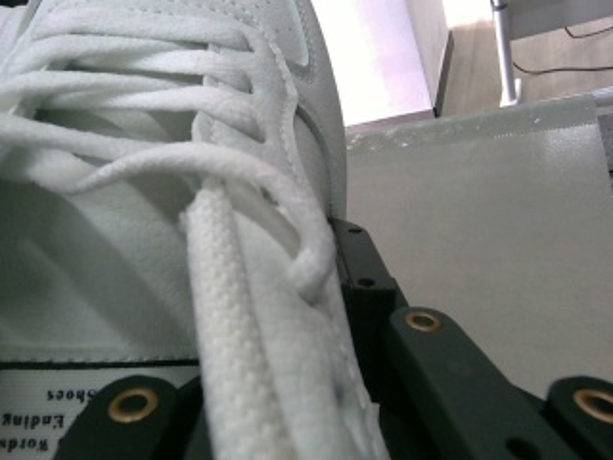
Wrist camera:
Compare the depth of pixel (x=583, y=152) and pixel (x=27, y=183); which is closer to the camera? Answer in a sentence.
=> Of pixel (x=27, y=183) and pixel (x=583, y=152), the one nearer the lens is pixel (x=27, y=183).
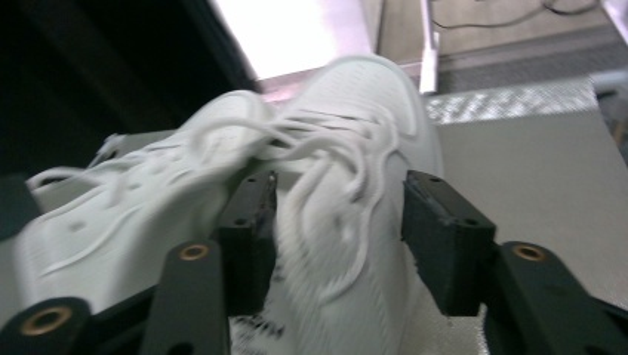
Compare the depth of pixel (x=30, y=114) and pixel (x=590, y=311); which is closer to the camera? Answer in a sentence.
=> Of pixel (x=590, y=311) and pixel (x=30, y=114), the one nearer the lens is pixel (x=590, y=311).
